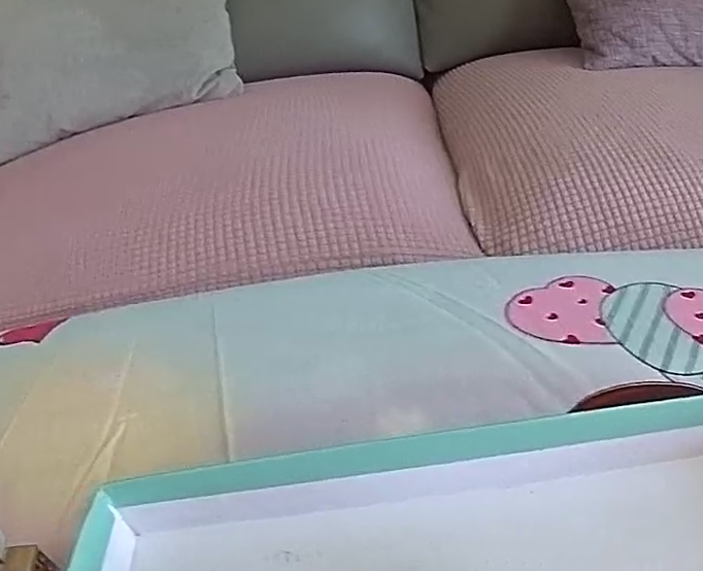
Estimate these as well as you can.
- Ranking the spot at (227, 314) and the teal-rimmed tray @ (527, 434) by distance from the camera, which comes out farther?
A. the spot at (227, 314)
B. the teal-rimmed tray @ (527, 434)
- A
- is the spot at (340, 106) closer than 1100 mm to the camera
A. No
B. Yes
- B
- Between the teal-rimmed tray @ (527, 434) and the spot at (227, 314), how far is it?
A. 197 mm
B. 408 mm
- A
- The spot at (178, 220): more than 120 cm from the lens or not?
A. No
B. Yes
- A
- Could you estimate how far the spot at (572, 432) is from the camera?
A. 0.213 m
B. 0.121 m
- A
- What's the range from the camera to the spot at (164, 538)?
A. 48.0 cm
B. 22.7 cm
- B
